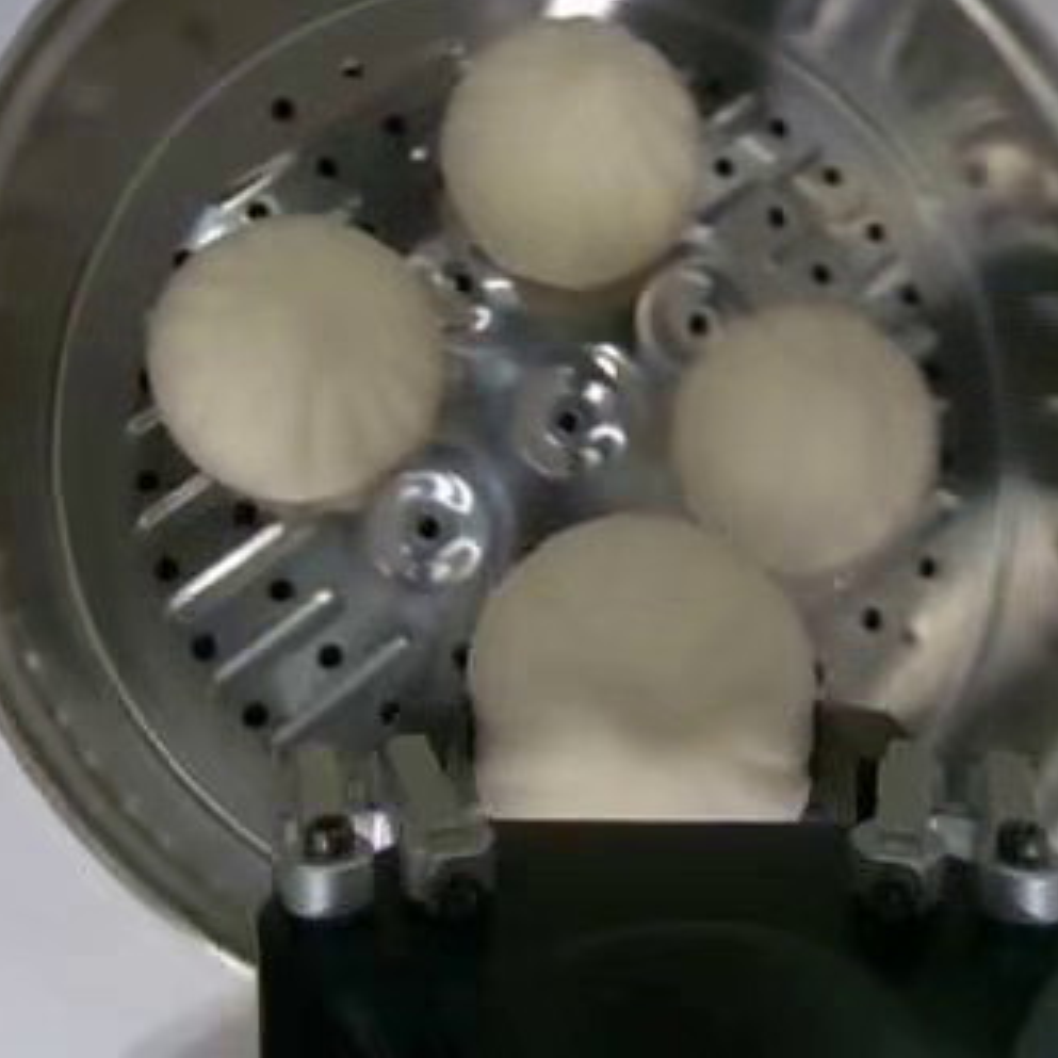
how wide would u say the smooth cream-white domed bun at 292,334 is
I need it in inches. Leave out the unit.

2.8

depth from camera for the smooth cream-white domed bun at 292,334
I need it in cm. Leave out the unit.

24.7

